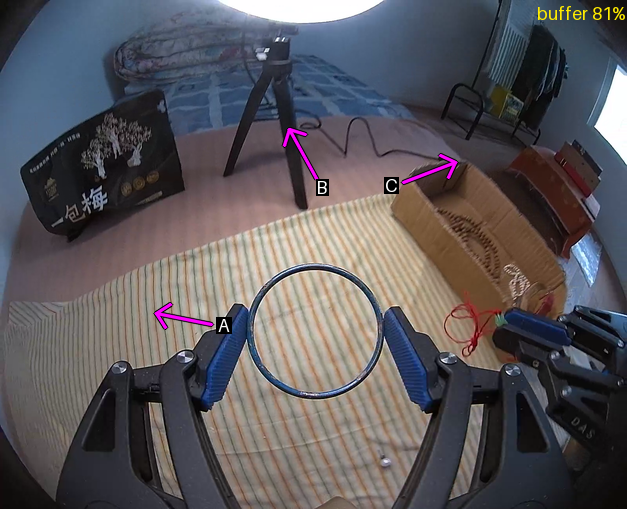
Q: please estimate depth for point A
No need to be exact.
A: 190 mm
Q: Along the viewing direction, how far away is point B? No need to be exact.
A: 244 mm
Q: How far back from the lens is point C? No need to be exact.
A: 297 mm
